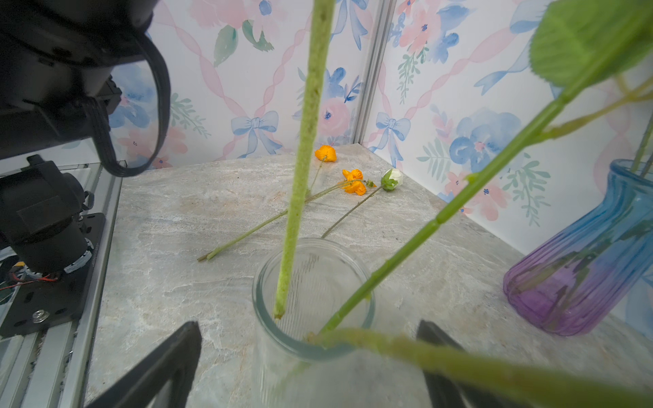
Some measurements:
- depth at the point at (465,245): 46.5 centimeters
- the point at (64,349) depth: 26.0 centimeters
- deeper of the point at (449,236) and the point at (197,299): the point at (449,236)
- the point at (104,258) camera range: 35.4 centimeters
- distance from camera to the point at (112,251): 36.7 centimeters
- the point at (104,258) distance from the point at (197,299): 17.1 centimeters
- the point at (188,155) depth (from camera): 63.6 centimeters
